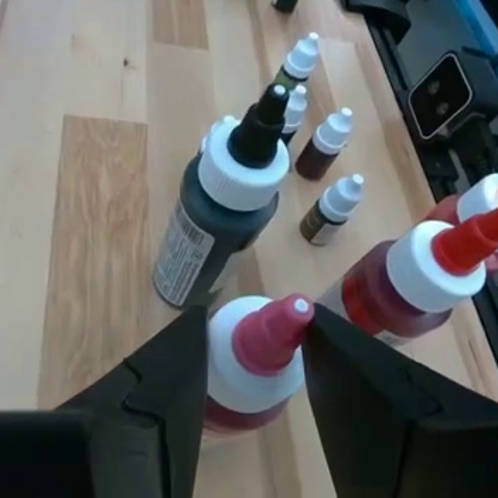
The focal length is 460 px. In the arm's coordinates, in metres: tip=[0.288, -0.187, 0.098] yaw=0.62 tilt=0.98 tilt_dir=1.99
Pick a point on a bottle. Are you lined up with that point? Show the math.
Bottle: at (249, 369)
Spot straight below the gripper: (259, 327)
Offset right in the image ≈ -0.001 m
Offset up in the image ≈ -0.009 m
Image right, in the arm's axes = (cos(yaw), sin(yaw)) = (cos(0.62), sin(0.62)) = (0.814, 0.581)
Image up, in the arm's axes = (-sin(yaw), cos(yaw)) = (-0.581, 0.814)
Move = offset right · image right + offset up · image up = -0.001 · (0.814, 0.581) + (-0.009) · (-0.581, 0.814) = (0.004, -0.008) m
Target = tip + move = (0.288, -0.187) + (0.004, -0.008) = (0.292, -0.195) m
Distance to move = √(0.004² + (-0.008)²) = 0.009 m
Lined up (within 0.02 m)? 0.009 < 0.02, so yes
